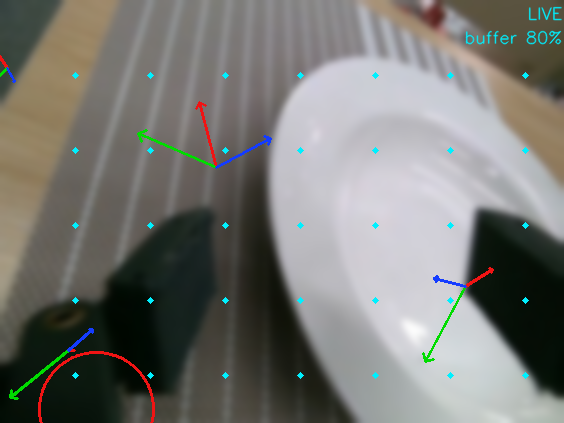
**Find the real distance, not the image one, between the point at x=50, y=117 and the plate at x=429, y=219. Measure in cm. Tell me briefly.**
About 18.1 centimeters apart.

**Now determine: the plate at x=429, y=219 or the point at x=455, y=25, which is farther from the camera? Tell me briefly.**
Looks like the point at x=455, y=25.

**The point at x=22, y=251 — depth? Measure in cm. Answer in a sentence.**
The camera is 11.6 centimeters from the point at x=22, y=251.

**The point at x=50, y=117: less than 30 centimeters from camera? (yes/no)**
yes

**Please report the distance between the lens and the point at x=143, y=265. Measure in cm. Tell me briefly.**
About 7.1 centimeters.

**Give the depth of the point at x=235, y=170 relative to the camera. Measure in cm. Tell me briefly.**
Around 16.4 centimeters.

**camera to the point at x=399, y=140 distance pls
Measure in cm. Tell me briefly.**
Around 19.9 centimeters.

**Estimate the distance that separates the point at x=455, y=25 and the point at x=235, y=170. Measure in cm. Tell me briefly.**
Roughly 225.2 centimeters.

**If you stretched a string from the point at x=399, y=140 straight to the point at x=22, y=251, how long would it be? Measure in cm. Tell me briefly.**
About 16.9 centimeters.

